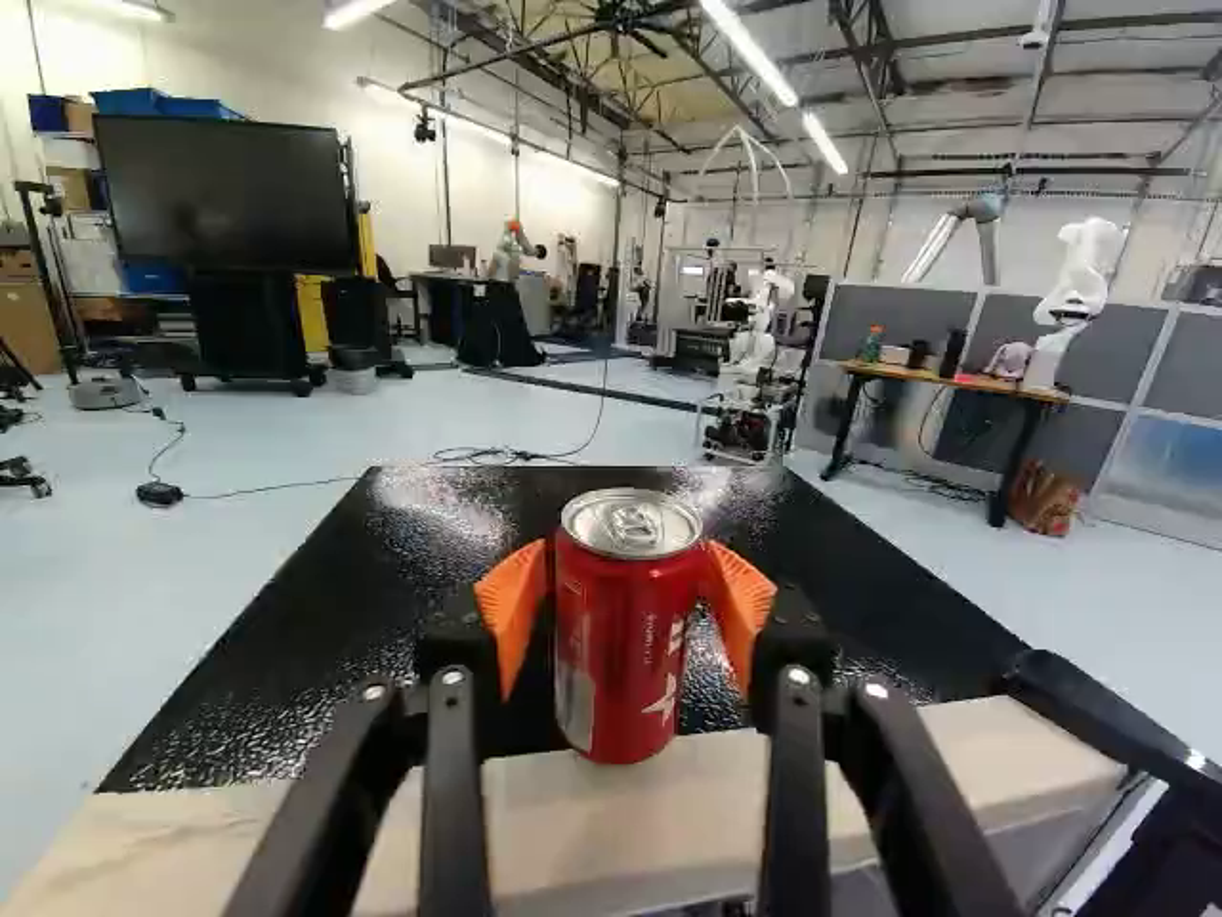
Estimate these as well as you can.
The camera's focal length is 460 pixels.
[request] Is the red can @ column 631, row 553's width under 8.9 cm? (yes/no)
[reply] Yes
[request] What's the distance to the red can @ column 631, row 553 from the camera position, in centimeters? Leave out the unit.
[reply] 15.3
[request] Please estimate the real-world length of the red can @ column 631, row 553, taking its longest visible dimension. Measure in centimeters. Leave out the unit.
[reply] 11.0
